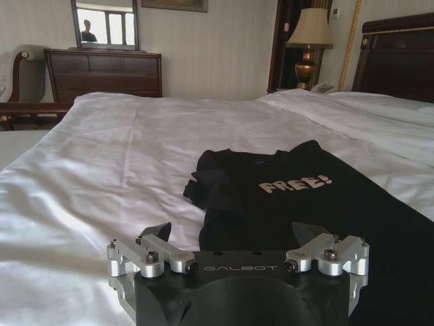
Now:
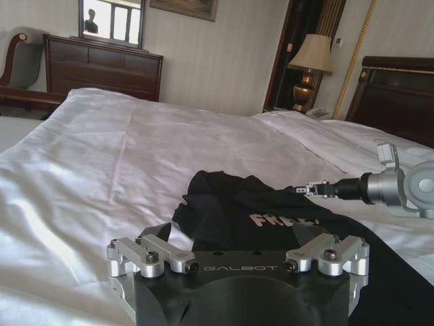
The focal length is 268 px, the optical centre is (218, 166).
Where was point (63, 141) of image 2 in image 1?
[74, 141]
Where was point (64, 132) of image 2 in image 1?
[74, 133]
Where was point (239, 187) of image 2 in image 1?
[246, 161]
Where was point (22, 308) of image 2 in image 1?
[53, 275]
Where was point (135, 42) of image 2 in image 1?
[133, 44]
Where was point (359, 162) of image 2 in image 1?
[368, 126]
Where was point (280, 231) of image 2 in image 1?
[290, 196]
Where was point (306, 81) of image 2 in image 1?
[307, 57]
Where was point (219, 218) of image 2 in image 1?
[228, 188]
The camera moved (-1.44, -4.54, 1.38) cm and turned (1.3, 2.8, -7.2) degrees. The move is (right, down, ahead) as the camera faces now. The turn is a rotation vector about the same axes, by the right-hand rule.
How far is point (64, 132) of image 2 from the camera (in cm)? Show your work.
In image 1: (74, 133)
Lens distortion: small
Without the rotation = (74, 133) rotated by (-1.3, -2.8, 7.2) degrees = (62, 119)
Disparity in y = 119 - 132 = -13 px
Pixels from centre = 119 - 166 = -47 px
Depth = (focal length * move down - pixels from centre * move ahead) / disparity = (268 * (-4.54) - (-47) * 1.38) / (-13) = (-1216.72 - (-64.86)) / (-13) = -1151.86 / (-13) = 88.6 cm
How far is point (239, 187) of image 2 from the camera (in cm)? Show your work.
In image 1: (246, 161)
Lens distortion: small
Without the rotation = (246, 161) rotated by (-1.3, -2.8, 7.2) degrees = (233, 170)
Disparity in y = 170 - 187 = -17 px
Pixels from centre = 170 - 166 = 4 px
Depth = (focal length * move down - pixels from centre * move ahead) / disparity = (268 * (-4.54) - 4 * 1.38) / (-17) = (-1216.72 - 5.52) / (-17) = -1222.24 / (-17) = 71.9 cm
